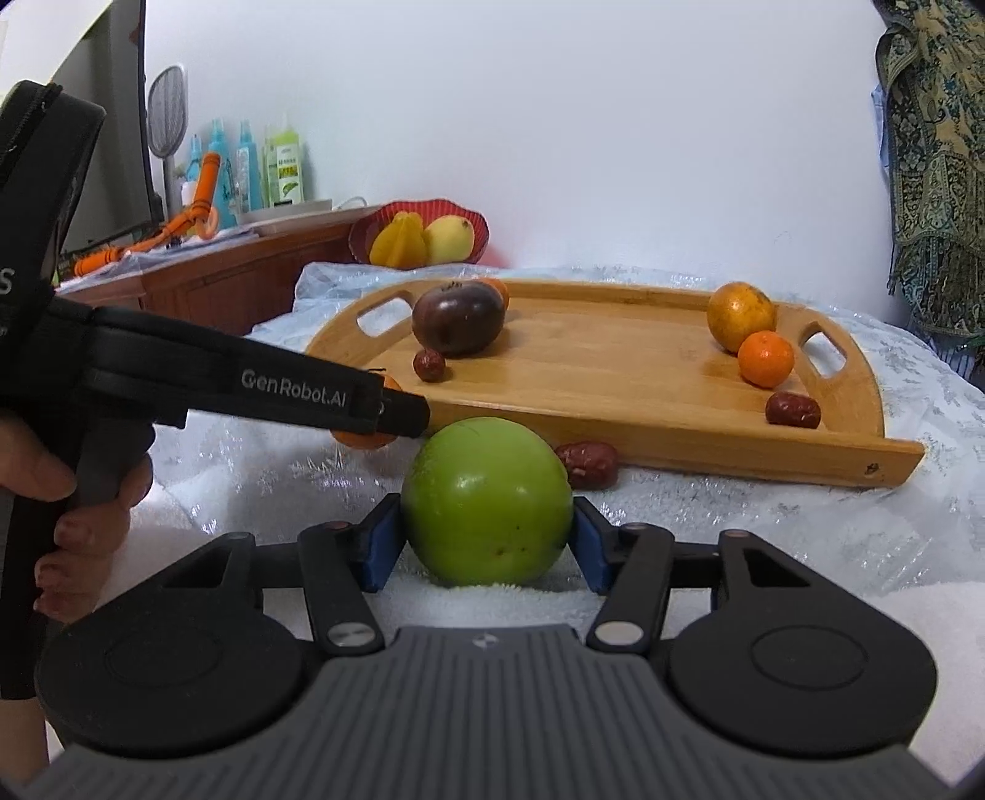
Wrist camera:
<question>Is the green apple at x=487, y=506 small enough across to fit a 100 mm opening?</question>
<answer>yes</answer>
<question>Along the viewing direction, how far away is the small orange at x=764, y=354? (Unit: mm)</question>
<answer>Maybe 235 mm.</answer>
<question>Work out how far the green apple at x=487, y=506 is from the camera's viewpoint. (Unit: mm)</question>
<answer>I'd say 110 mm.</answer>
